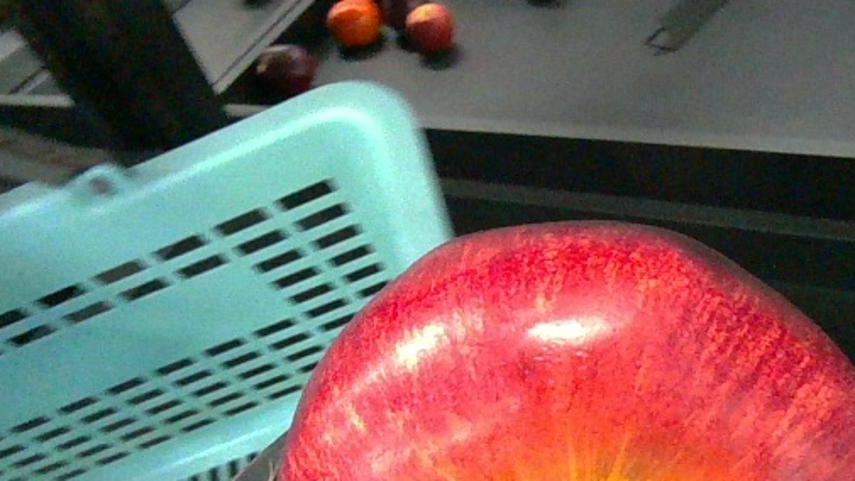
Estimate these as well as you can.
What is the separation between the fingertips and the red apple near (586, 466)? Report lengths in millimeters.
36 mm
